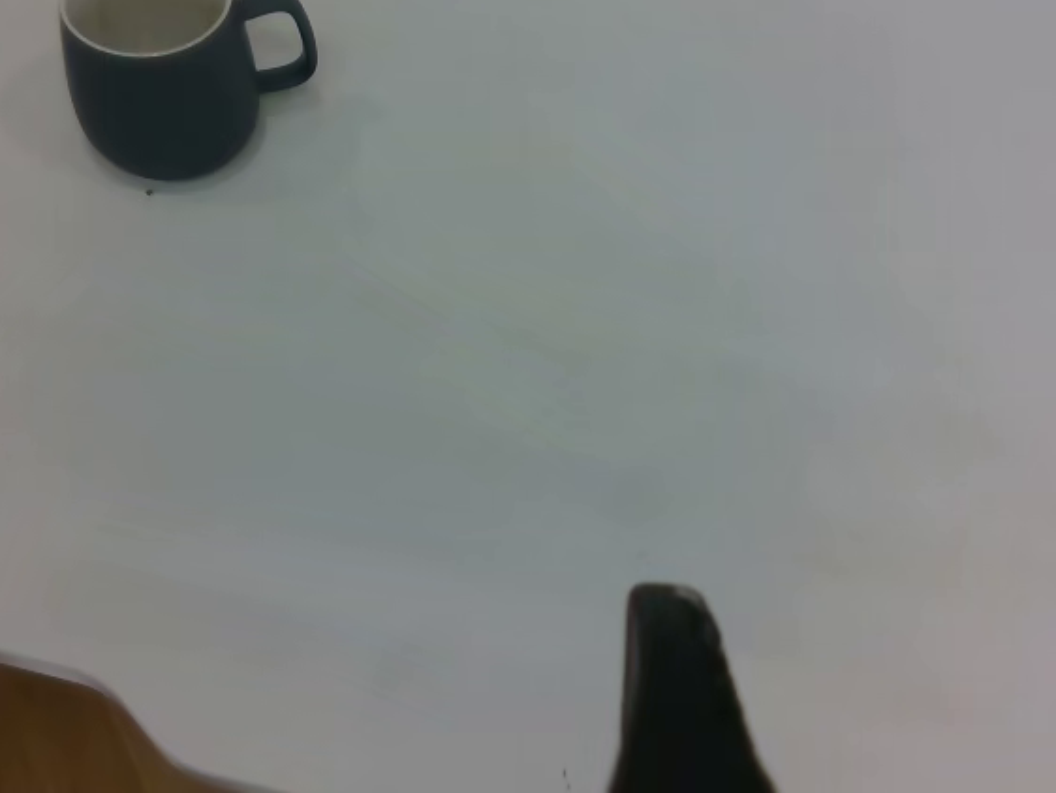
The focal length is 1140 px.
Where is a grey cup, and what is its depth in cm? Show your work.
Location: (155, 98)
Opposite edges: (61, 24), (259, 101)
Apparent size = sqrt((259 - 61)**2 + (101 - 24)**2) = 212 px
True size ~ 10.9 cm
Depth = focal length * true size / apparent size = 1140 * 10.9 / 212 = 58.6 cm
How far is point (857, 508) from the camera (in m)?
0.513
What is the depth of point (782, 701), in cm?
46.8
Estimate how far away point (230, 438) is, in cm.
52.0
